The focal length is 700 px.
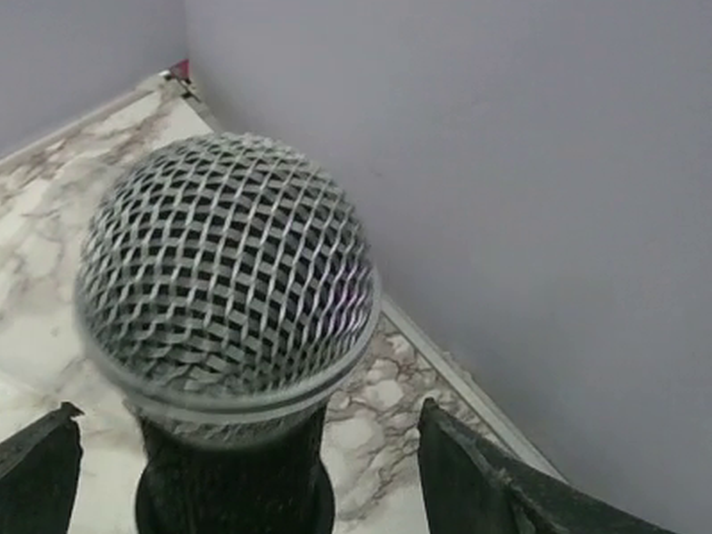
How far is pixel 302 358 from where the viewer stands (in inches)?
4.09

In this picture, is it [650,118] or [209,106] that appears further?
[209,106]

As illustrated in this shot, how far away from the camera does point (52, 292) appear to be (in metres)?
0.548

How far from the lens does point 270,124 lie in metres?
0.653

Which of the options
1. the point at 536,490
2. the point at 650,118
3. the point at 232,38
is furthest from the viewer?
the point at 232,38

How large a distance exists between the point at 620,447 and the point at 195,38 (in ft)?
1.685

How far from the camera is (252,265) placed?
0.101 meters

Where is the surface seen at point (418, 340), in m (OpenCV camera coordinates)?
(0.050, 0.061, 0.584)

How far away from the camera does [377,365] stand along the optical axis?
561 mm

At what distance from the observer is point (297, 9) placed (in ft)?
1.755

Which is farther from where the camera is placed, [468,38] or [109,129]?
[109,129]

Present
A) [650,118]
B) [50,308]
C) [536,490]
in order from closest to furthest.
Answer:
[536,490], [650,118], [50,308]

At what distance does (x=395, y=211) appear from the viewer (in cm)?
57.2

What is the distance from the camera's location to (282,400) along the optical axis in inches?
4.07

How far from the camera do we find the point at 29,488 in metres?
0.111

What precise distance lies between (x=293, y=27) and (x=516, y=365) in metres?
0.309

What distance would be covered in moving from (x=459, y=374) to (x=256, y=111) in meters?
0.303

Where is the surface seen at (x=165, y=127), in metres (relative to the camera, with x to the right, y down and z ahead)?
(-0.179, -0.130, 0.653)

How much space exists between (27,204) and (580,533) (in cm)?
59.9

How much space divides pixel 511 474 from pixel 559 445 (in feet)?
1.588

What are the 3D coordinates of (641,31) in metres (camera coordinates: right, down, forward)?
(0.130, -0.108, 0.350)

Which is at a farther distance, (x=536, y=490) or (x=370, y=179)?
(x=370, y=179)

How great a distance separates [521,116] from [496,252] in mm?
107
